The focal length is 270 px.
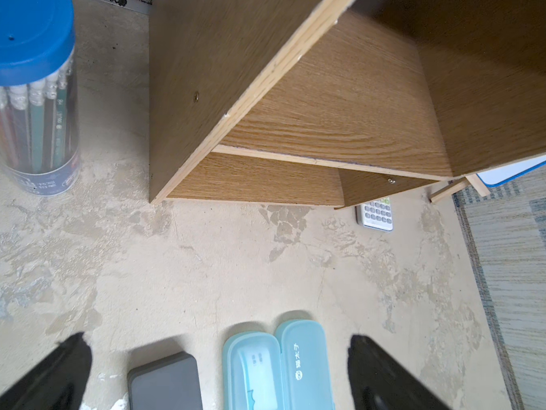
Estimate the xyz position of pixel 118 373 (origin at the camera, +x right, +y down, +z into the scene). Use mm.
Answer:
(-156, 159, 254)

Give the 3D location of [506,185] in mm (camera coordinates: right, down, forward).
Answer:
(524, -44, 738)

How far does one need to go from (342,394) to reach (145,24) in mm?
567

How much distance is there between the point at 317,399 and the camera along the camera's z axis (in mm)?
367

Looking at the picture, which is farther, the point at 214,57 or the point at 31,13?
the point at 214,57

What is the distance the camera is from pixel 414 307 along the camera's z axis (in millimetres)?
549

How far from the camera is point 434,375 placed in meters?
0.535

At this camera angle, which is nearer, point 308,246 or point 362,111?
point 362,111

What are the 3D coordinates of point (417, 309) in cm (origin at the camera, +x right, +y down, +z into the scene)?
(25.0, 17.5, 55.1)

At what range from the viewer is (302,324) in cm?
37.8

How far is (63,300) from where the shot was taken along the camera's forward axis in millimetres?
237

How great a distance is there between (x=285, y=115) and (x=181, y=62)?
10.0cm

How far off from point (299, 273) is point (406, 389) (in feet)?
1.100

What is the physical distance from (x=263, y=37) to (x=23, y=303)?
294 mm

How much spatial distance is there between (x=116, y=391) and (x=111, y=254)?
0.126 m

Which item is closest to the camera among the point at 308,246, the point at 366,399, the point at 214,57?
the point at 366,399

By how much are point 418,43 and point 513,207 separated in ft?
1.738

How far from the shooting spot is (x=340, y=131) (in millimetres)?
255

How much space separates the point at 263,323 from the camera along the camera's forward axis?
36.3 cm

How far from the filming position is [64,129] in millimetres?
166

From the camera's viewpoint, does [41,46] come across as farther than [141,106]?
No

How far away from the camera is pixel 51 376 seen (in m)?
0.064

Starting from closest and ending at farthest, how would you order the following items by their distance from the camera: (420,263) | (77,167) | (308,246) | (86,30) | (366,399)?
(366,399), (77,167), (86,30), (308,246), (420,263)
